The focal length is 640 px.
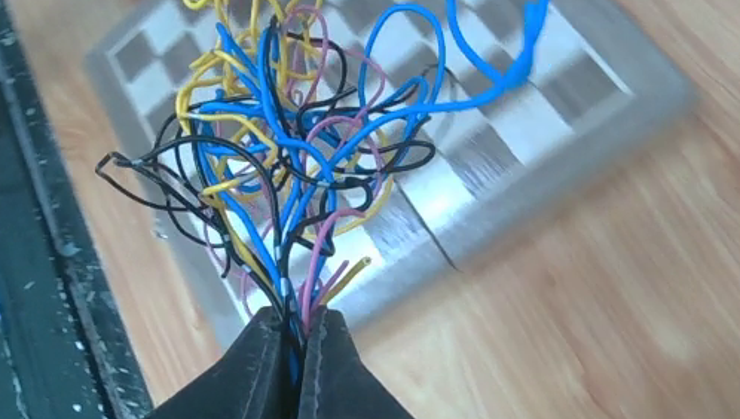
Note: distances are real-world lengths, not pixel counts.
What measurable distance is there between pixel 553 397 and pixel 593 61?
0.571 ft

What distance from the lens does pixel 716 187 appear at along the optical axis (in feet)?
1.089

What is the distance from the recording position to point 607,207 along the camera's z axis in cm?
34.7

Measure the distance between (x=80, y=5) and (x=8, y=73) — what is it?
9.1 centimetres

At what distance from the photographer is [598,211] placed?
348 millimetres

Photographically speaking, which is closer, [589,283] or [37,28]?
[589,283]

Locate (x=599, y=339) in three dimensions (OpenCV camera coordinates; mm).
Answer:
(117, 67, 333)

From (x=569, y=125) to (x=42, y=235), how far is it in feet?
1.267

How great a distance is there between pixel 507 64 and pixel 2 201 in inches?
15.88

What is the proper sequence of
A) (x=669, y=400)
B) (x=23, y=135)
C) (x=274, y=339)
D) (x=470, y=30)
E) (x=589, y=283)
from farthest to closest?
(x=23, y=135), (x=470, y=30), (x=589, y=283), (x=669, y=400), (x=274, y=339)

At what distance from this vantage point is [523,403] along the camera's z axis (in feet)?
1.109

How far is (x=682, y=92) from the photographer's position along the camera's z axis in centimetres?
32.4

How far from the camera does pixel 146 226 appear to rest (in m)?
0.444

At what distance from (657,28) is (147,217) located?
339 millimetres

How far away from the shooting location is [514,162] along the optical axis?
342mm

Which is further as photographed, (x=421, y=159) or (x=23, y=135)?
(x=23, y=135)

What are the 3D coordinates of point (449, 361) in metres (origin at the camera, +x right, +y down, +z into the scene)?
(0.044, 0.085, 0.355)

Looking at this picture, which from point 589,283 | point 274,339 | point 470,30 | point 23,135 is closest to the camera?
point 274,339

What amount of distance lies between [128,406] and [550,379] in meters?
0.283

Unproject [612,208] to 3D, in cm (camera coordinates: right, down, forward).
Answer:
(12.6, 0.0, 34.6)

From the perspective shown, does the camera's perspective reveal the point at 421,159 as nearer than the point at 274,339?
No

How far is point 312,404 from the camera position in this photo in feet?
0.281

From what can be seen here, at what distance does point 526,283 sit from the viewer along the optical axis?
351 mm
